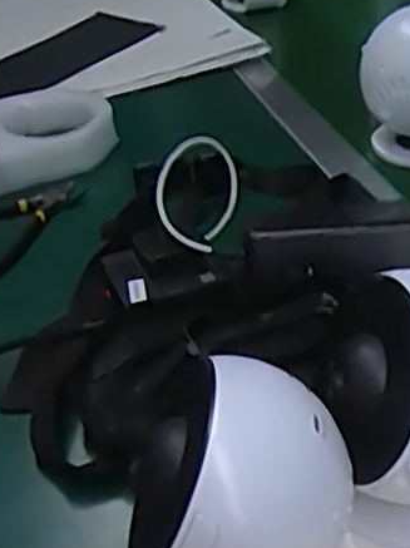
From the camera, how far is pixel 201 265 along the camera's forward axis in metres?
0.525

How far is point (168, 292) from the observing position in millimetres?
511

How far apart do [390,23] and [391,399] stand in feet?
1.375

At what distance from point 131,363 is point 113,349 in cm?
1.7

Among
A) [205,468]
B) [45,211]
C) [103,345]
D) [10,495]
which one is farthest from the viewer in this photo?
[45,211]

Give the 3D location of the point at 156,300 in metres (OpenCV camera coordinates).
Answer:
(-0.032, 0.017, 0.505)

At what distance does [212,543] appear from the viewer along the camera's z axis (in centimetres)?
28.5

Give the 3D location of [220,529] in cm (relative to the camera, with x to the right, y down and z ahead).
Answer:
(0.5, 9.4, 28.4)

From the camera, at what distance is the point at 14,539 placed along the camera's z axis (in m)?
0.422

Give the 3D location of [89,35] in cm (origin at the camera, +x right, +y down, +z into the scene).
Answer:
(-15.1, -31.0, 104.2)

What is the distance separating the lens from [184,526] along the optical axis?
0.287 meters

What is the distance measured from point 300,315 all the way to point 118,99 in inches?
17.28

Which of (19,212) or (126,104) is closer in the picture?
(19,212)

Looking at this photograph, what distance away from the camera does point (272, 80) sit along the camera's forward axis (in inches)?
40.69

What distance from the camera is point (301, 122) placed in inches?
34.51

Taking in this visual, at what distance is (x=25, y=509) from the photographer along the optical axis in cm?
43.6

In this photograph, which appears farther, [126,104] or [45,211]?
[126,104]

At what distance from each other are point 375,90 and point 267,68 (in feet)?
1.219

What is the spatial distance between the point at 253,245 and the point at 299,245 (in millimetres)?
30

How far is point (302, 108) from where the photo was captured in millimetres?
886

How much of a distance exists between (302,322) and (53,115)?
0.378 m

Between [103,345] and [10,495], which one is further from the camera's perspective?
[103,345]

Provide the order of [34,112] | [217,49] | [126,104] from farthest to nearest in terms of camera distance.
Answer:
[217,49] > [126,104] > [34,112]
